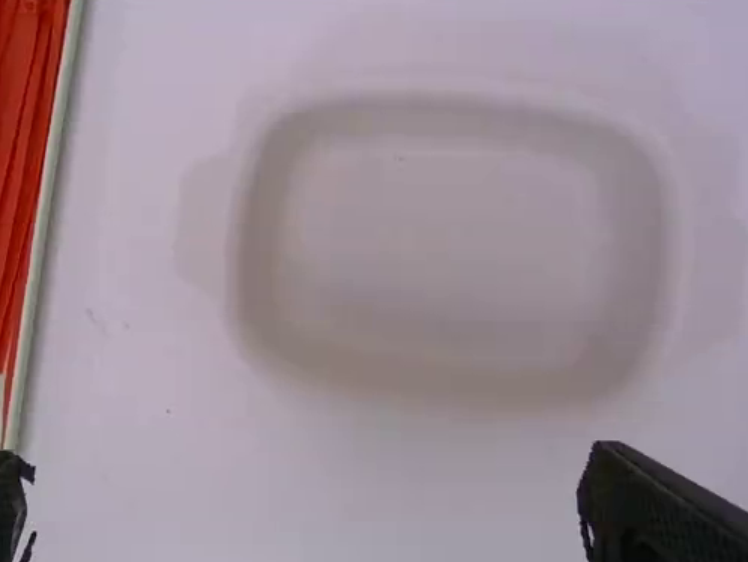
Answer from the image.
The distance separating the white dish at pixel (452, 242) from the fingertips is twenty-one centimetres.
